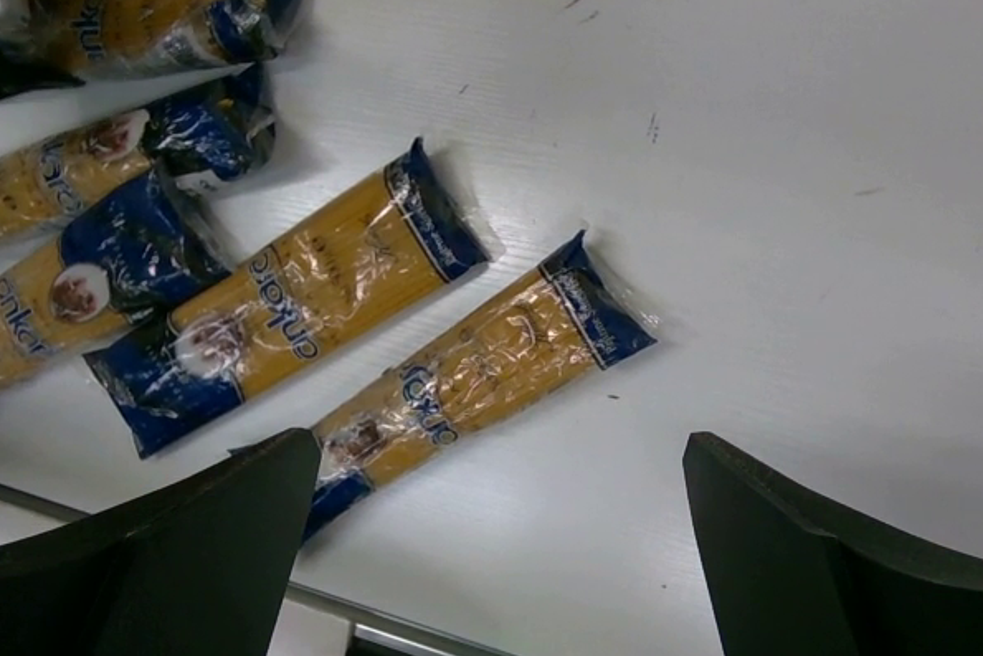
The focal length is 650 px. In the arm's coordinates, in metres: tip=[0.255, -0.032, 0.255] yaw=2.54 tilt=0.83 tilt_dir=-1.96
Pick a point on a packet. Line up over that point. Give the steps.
Packet: at (394, 240)
Going straight down, the gripper lands at: (603, 368)
Error right in the image ≈ -0.125 m
Error up in the image ≈ 0.074 m
Image right, in the arm's axes = (cos(yaw), sin(yaw)) = (cos(2.54), sin(2.54)) = (-0.824, 0.566)
Image up, in the arm's axes = (-sin(yaw), cos(yaw)) = (-0.566, -0.824)
Move = error right · image right + error up · image up = -0.125 · (-0.824, 0.566) + 0.074 · (-0.566, -0.824) = (0.061, -0.132) m
New position = tip + move = (0.255, -0.032) + (0.061, -0.132) = (0.316, -0.164) m
Length of the move = √(0.061² + (-0.132)²) = 0.145 m
Already lined up (within 0.02 m)? 0.145 ≥ 0.02, so no
